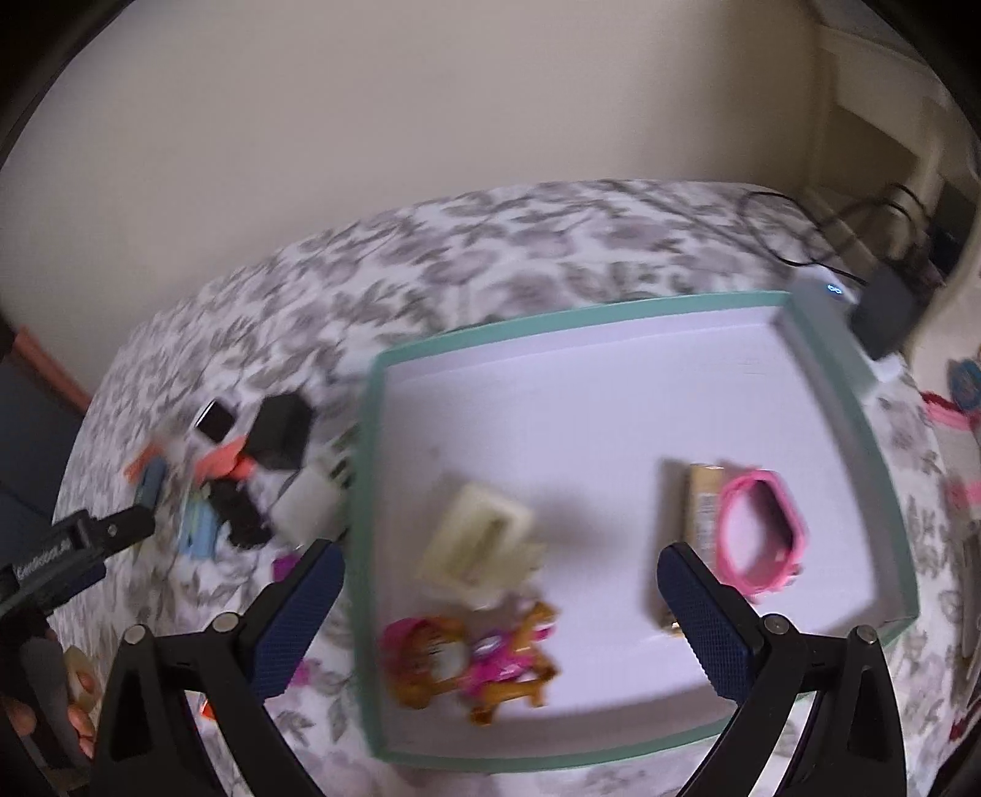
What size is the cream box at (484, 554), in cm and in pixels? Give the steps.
True size: about 5.3 cm
Endpoints: (459, 605), (512, 499)
Size in pixels = sqrt((512 - 459)^2 + (605 - 499)^2) = 119 px
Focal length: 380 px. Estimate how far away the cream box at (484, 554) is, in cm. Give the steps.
Distance = focal length * true size / size in pixels = 380 * 5.3 / 119 = 16.9 cm
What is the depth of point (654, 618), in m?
0.151
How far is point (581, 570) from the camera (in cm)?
17.0
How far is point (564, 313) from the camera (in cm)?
21.6
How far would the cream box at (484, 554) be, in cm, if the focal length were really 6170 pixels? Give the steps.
Distance = focal length * true size / size in pixels = 6170 * 5.3 / 119 = 274.8 cm
